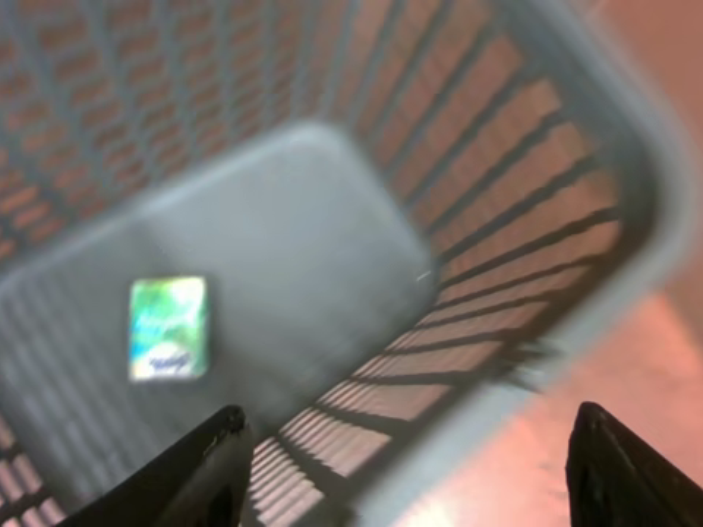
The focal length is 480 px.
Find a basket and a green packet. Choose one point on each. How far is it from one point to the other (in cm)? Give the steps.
Basket: at (399, 161), depth ≈ 43.7 cm
Green packet: at (167, 299), depth ≈ 38.6 cm
Offset across the image ≈ 22.6 cm
Depth offset = 43.7 - 38.6 = 5.1 cm
Distance = √(offset across the image² + depth offset²) = √(22.6² + 5.1²) = 23.2 cm
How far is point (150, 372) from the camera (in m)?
0.375
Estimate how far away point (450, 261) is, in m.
0.448
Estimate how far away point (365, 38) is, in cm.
37.0
